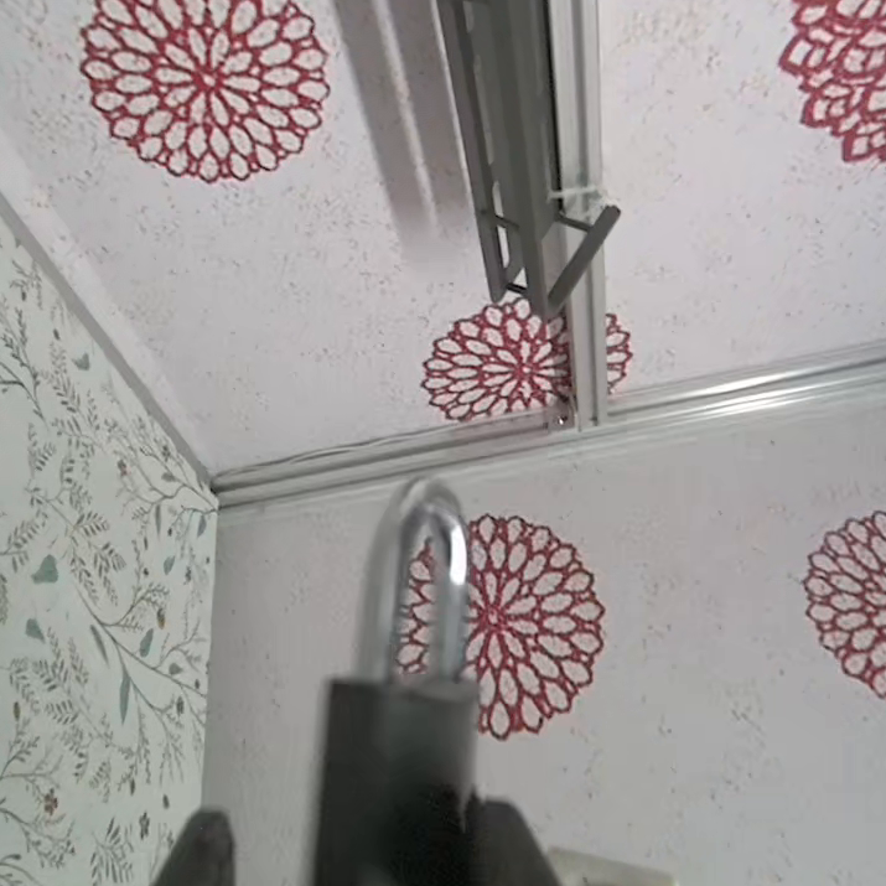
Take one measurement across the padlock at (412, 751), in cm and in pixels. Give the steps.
Actual span ≈ 1.7 cm
Edges: (324, 744), (472, 757)
Span in the image = √((472 - 324)² + (757 - 744)²) = 149 px
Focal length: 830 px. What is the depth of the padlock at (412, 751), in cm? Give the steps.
Distance = focal length × actual span / span in the image = 830 × 1.7 / 149 = 9.5 cm
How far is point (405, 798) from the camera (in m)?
0.09
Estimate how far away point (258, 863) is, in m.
0.73
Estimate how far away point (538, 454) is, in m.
0.89
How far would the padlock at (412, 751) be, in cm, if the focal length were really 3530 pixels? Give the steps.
Distance = focal length × actual span / span in the image = 3530 × 1.7 / 149 = 40.3 cm
